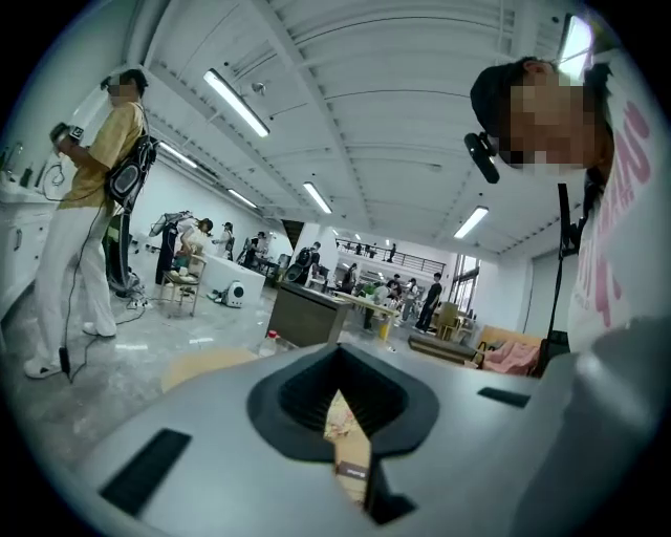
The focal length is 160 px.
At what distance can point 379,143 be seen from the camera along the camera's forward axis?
64.51 inches

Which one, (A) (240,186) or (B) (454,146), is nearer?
(B) (454,146)

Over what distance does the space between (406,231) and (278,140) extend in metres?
3.330

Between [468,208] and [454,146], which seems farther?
[468,208]

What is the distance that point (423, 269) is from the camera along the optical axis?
4007 mm

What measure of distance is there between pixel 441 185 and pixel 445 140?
0.807 meters

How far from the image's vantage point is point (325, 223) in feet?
13.661

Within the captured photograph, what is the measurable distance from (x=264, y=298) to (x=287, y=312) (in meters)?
1.904

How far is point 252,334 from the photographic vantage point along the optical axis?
163.7 centimetres

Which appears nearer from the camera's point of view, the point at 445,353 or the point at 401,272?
the point at 445,353

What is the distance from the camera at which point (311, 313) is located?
1.562m

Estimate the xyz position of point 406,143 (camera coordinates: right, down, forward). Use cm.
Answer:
(87.1, -152.9, 149.0)

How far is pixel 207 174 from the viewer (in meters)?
3.030

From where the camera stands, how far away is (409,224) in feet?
11.371

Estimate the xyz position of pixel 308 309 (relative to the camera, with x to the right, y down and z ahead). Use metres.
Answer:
(-0.260, 0.416, 1.579)

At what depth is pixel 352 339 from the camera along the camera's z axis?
245.4 centimetres

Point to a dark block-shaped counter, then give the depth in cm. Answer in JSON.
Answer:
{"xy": [303, 314], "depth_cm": 158.6}

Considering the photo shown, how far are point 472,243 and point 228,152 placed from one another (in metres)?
5.820
